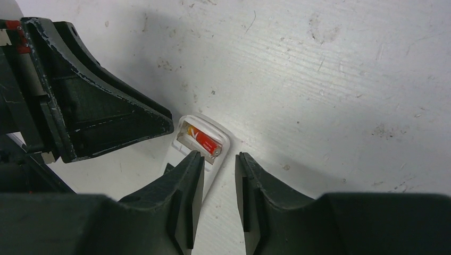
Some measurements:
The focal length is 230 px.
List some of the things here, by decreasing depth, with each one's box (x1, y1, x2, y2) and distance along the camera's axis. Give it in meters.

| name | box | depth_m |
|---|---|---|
| white plastic device | [161, 114, 230, 201] | 0.222 |
| red battery | [187, 125, 222, 157] | 0.197 |

